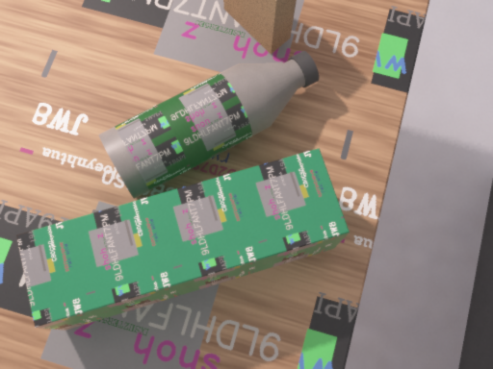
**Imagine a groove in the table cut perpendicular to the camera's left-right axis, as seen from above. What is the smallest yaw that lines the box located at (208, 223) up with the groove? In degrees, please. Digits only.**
71

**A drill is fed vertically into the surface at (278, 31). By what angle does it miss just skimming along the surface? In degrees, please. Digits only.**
0

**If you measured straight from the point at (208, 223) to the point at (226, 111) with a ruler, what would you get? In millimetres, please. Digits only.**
99

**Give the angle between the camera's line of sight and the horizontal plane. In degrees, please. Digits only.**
74

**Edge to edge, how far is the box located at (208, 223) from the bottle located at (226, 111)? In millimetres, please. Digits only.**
16

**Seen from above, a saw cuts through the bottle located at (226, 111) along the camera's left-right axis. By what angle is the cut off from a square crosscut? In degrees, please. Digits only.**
58

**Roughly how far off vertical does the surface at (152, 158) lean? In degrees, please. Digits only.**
56

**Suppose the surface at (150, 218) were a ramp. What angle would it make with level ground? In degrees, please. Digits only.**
0

